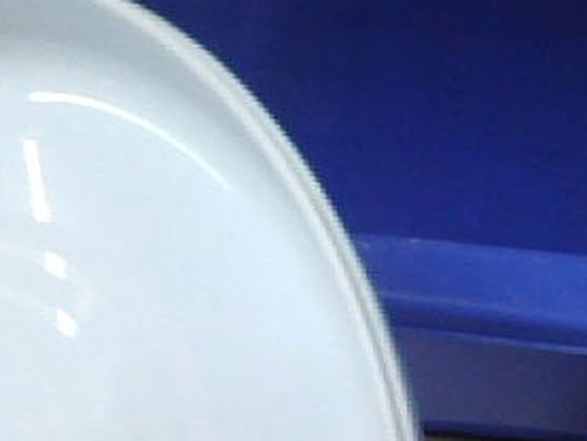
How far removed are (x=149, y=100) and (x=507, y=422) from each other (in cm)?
23.5

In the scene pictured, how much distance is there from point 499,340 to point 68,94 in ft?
0.384

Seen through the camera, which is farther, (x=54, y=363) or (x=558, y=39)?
(x=558, y=39)

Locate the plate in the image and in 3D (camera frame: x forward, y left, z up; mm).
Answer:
[11,408], at (157, 40, -27)

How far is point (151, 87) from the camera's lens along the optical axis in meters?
0.145

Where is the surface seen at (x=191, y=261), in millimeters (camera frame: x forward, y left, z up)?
(146, 14, -6)

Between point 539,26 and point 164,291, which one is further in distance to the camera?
point 539,26

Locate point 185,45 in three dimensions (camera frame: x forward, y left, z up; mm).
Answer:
(133, 13, 21)

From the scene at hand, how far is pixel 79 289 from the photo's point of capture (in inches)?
6.09

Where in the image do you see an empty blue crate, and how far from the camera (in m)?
(583, 90), 0.442 m

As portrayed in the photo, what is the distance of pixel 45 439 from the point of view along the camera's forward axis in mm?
153

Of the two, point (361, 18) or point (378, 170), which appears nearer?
point (378, 170)

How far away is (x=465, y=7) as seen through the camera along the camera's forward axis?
0.475m

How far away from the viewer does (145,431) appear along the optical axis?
14.7cm

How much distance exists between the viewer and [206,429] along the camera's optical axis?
143 millimetres

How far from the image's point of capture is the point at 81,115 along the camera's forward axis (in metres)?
0.155

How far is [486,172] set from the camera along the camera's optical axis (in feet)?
1.410

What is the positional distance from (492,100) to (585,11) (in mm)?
63
